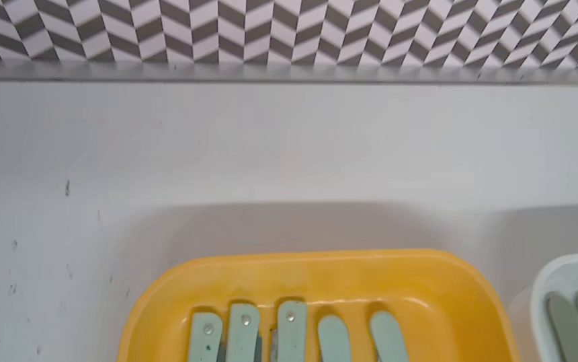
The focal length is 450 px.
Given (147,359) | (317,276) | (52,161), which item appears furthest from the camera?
(52,161)

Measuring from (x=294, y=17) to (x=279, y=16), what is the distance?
1.4 cm

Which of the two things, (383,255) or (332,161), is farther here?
(332,161)

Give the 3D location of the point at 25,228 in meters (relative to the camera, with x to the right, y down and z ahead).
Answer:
(-0.207, 0.034, 0.363)

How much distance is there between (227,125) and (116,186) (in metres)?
0.11

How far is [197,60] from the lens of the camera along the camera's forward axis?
45.8cm

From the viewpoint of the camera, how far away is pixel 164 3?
1.294 feet

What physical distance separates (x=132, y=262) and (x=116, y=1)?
21.1 centimetres

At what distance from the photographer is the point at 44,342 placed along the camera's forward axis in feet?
1.09

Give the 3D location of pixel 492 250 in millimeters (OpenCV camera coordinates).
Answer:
(179, 55, 405)

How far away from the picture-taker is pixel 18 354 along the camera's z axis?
328 mm

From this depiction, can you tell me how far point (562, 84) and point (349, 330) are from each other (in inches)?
14.66

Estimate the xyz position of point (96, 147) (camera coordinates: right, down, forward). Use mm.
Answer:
(-170, -29, 400)

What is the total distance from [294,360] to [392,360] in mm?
74

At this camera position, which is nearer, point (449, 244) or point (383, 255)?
point (383, 255)

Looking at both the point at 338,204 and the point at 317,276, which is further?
the point at 338,204

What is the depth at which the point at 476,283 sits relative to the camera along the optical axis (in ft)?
1.09

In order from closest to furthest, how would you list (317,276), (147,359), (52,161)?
1. (147,359)
2. (317,276)
3. (52,161)

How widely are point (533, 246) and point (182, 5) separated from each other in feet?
1.23

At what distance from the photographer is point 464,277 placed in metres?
0.34

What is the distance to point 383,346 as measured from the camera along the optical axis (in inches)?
13.92

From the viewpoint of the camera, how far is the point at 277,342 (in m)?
0.35

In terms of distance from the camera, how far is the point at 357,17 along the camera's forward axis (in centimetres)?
43.1
